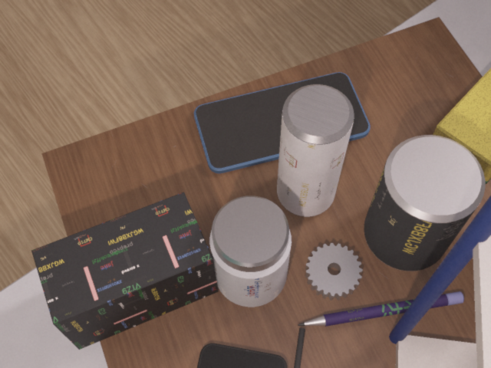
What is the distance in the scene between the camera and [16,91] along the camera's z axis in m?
1.646

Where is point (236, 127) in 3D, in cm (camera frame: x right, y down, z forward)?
(-0.8, -5.4, 61.6)

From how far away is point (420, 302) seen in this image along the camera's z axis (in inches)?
17.13

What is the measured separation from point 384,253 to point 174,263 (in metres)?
0.180

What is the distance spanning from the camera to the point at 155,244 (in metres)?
0.486

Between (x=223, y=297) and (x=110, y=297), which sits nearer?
(x=110, y=297)

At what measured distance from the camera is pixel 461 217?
0.463 m

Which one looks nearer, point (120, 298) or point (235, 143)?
point (120, 298)

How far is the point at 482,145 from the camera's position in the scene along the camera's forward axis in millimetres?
573

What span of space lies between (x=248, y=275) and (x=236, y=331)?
82 millimetres

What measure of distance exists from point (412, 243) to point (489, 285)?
17.8 cm

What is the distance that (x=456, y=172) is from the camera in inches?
18.74

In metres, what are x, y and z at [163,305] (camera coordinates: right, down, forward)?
(-0.067, 0.098, 0.520)

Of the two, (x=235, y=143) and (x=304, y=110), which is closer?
(x=304, y=110)

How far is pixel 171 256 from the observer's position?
48.1 cm

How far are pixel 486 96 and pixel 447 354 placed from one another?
0.241 metres

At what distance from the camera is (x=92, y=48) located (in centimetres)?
170.7

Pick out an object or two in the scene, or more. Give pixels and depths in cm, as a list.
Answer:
- box (126, 271): 47.6 cm
- jar (250, 250): 46.3 cm
